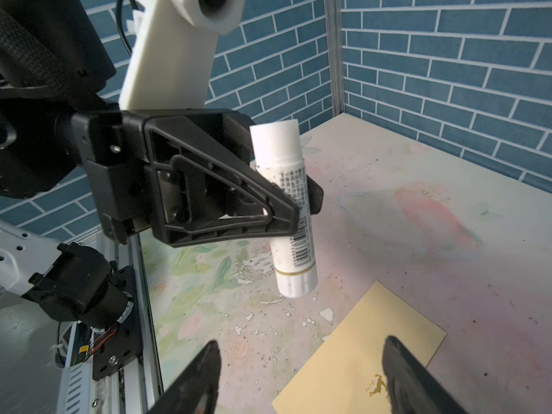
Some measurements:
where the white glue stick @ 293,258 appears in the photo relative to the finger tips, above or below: above
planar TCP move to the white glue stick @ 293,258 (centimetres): left 0.1 and up 1.6
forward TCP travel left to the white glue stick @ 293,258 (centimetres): 3.6
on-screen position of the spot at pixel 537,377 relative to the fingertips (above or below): below
